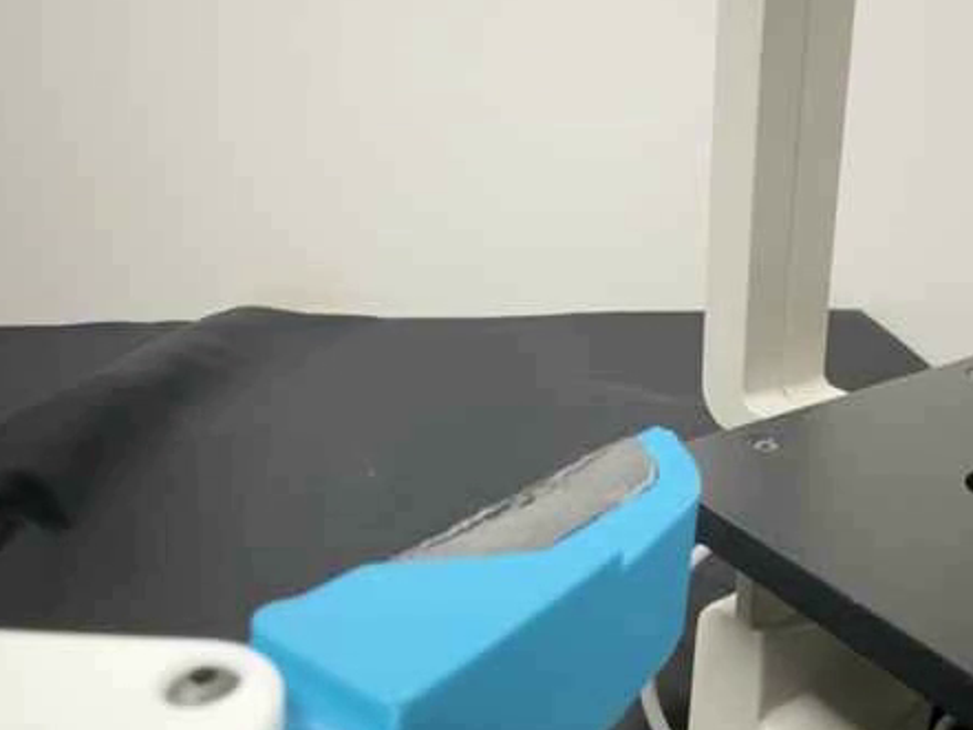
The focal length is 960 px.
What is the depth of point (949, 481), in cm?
26.3
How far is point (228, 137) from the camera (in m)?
1.007
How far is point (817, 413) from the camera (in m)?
0.309
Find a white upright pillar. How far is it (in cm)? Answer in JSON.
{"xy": [775, 113], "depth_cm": 31.1}
